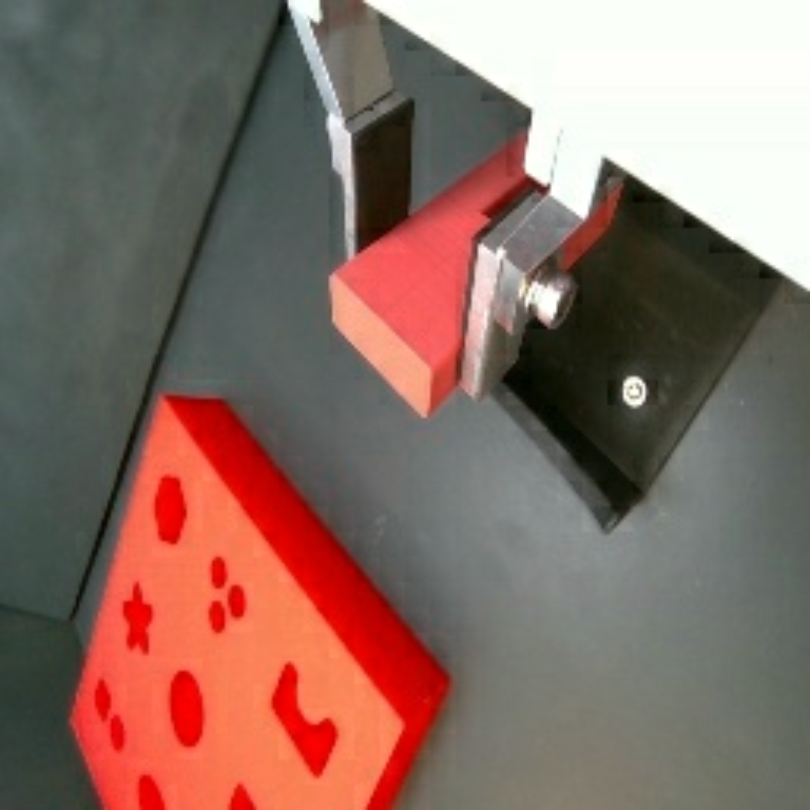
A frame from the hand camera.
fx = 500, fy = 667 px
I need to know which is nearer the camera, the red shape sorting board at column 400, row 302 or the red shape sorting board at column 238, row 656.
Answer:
red shape sorting board at column 400, row 302
